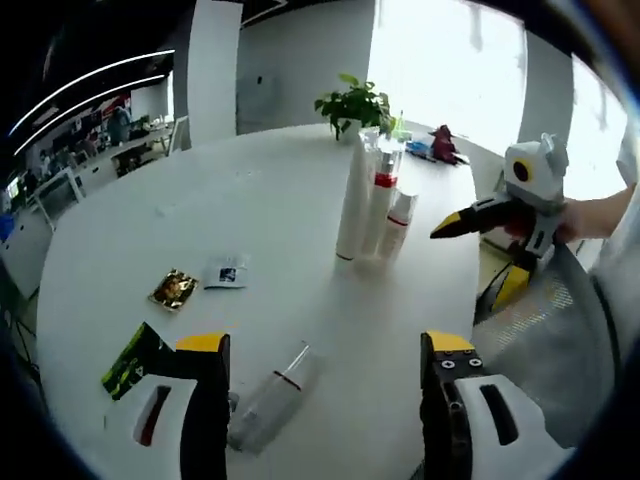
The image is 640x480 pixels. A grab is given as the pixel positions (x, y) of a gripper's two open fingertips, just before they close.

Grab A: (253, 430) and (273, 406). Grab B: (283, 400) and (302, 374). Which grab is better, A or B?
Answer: B

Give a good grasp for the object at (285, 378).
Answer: [[284, 397], [299, 376]]

